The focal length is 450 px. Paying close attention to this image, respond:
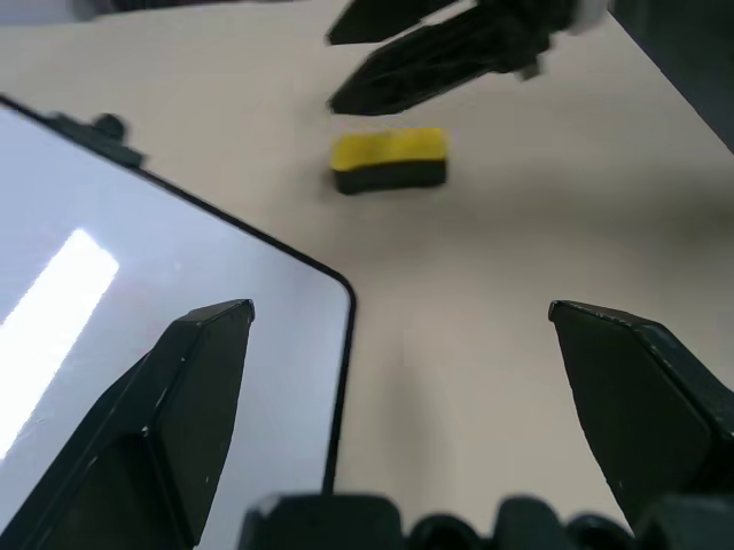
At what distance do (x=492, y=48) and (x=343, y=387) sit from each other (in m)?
0.148

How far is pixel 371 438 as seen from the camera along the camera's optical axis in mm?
171

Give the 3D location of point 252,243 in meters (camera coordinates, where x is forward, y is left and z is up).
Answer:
(0.194, 0.049, 0.014)

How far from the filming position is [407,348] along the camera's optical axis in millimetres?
197

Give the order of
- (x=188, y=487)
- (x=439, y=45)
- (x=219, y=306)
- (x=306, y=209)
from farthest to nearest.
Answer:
1. (x=306, y=209)
2. (x=439, y=45)
3. (x=219, y=306)
4. (x=188, y=487)

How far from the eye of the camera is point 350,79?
19.5 cm

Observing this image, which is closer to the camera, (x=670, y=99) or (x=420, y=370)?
(x=420, y=370)

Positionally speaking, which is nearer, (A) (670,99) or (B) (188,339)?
(B) (188,339)

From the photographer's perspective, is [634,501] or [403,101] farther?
[403,101]

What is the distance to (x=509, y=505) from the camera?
5.8cm

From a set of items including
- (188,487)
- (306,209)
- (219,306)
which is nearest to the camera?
(188,487)

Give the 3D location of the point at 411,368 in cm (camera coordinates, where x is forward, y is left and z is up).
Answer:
(19.1, -1.8, -3.9)

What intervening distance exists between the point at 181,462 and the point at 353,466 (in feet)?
0.359

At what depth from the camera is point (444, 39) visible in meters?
0.175

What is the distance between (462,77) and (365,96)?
42 mm

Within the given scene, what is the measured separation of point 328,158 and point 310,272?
0.108 meters

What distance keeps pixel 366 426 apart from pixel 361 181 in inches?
5.57

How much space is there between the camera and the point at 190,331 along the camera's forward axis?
0.241 feet

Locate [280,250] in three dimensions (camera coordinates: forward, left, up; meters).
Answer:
(0.203, 0.039, 0.012)

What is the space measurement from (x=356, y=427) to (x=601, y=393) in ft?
0.358

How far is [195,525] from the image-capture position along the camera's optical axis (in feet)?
0.224

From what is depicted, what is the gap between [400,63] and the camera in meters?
0.182

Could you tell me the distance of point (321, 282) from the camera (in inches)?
8.16
